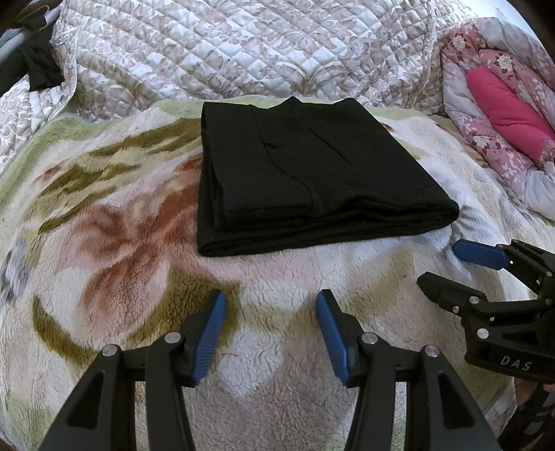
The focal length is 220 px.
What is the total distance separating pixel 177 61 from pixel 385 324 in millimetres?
456

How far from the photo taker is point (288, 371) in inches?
3.64

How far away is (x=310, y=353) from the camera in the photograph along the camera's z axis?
9.9 centimetres

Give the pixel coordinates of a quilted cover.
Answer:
(244, 41)

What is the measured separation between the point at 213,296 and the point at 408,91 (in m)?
0.563

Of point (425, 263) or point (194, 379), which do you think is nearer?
point (194, 379)

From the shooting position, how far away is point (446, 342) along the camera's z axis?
97 millimetres

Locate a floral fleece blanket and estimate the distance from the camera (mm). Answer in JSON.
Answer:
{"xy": [102, 241], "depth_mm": 146}

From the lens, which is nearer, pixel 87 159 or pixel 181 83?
pixel 87 159

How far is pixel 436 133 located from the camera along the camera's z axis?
0.293 meters

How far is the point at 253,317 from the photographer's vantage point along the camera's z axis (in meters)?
0.110

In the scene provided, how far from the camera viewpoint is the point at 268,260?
0.134 meters

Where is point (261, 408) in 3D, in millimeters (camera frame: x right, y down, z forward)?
(-7, 86, 79)

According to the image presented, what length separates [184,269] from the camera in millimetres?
127

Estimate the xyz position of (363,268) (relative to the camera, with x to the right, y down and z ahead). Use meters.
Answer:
(0.055, 0.027, 0.134)

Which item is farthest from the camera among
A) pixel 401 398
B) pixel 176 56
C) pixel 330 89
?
pixel 330 89

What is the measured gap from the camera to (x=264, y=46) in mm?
305

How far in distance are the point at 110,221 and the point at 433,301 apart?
0.872 ft

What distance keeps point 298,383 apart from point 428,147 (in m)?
0.371
